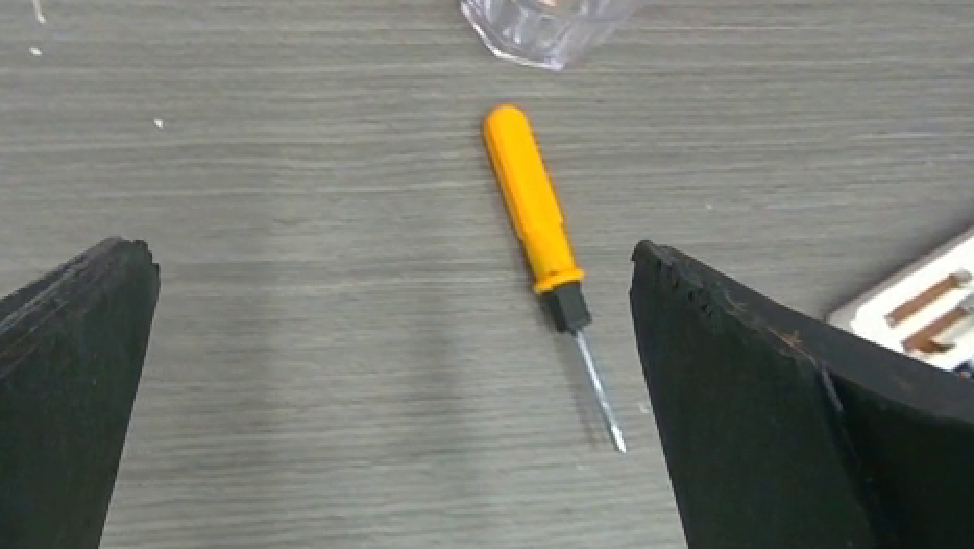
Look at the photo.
How far forward along the gripper's pointing direction does the screwdriver at (522,174) sit relative to the gripper's fingertips?
11.1 cm.
To center the gripper on the screwdriver at (522,174), go left or right?
Right.
